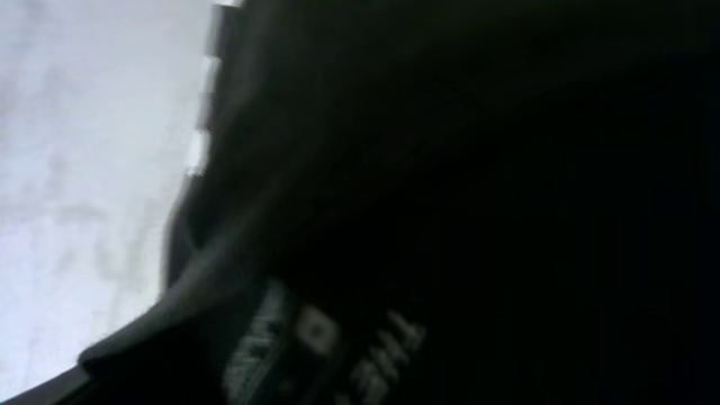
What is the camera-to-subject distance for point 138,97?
16.2cm

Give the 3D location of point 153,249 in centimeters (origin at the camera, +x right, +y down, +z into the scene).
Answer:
(-11.2, 2.6, 20.0)

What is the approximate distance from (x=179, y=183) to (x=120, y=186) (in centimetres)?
2.6

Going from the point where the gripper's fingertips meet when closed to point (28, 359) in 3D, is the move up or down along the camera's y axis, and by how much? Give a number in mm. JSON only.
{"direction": "down", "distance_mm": 50}

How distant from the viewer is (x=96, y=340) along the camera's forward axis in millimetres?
209

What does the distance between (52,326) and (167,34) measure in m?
0.164

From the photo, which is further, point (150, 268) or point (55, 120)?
point (150, 268)

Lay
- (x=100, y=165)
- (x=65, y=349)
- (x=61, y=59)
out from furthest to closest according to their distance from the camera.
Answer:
(x=65, y=349) > (x=100, y=165) > (x=61, y=59)

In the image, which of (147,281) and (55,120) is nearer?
(55,120)

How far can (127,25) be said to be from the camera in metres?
0.148

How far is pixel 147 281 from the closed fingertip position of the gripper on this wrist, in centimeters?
16.5

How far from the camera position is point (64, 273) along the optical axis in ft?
0.597

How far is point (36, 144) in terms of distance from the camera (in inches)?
5.95

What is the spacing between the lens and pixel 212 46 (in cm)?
16.7

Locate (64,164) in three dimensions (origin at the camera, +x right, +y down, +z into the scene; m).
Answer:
(-0.129, -0.016, 0.160)

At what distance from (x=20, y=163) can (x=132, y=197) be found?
4.3 cm

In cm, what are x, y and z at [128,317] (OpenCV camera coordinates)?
(-13.4, 6.8, 21.3)

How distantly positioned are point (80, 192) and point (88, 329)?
0.086 metres

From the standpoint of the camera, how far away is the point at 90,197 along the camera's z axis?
6.75 inches

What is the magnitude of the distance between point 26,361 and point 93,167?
0.392 ft

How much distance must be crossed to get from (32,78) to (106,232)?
0.250 feet

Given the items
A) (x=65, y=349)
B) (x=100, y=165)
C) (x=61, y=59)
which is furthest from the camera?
(x=65, y=349)

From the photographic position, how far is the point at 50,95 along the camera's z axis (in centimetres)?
14.6

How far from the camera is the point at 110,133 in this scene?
6.42 inches

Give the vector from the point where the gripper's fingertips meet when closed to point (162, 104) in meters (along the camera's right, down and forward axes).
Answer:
(-0.090, -0.080, 0.074)
